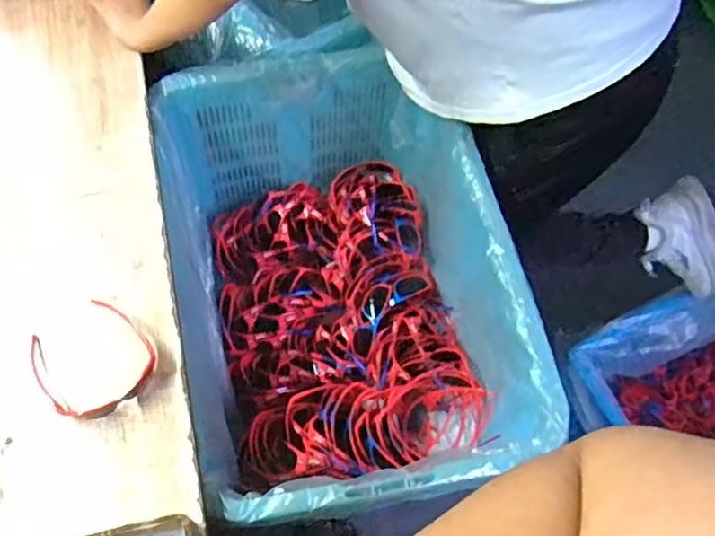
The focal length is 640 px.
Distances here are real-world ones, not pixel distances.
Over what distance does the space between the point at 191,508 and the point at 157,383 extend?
151 mm

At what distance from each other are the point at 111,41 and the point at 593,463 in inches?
35.34

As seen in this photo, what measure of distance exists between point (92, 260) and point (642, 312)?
3.222ft

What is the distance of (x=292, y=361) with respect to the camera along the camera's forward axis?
1.045 m

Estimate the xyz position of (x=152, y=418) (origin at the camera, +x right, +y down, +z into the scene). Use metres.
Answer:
(-0.237, 0.174, 0.696)

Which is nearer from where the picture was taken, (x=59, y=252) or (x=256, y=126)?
(x=59, y=252)

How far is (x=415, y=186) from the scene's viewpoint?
44.90 inches

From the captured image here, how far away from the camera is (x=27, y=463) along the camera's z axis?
657 millimetres

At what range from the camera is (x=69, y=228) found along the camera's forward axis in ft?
2.720

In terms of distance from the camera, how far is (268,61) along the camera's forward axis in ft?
3.314

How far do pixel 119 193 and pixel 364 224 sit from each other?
1.355 feet

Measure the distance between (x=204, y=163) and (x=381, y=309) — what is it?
39.1 centimetres

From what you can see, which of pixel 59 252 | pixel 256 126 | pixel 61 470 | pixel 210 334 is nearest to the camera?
pixel 61 470

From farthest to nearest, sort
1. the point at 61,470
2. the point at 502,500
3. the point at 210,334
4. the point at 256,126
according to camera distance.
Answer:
the point at 256,126
the point at 210,334
the point at 61,470
the point at 502,500

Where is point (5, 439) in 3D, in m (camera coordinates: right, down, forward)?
(-0.395, 0.193, 0.666)

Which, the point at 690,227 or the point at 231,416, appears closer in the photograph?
the point at 231,416

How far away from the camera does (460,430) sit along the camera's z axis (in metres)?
0.978

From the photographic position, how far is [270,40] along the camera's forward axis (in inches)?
40.25

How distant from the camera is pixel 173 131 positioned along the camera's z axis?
982 millimetres

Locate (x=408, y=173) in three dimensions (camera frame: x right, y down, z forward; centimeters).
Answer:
(8.2, -15.6, 114.7)

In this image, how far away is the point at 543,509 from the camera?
0.322 m

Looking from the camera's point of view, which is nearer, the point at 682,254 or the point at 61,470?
the point at 61,470

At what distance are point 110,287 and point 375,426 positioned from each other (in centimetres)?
41.1
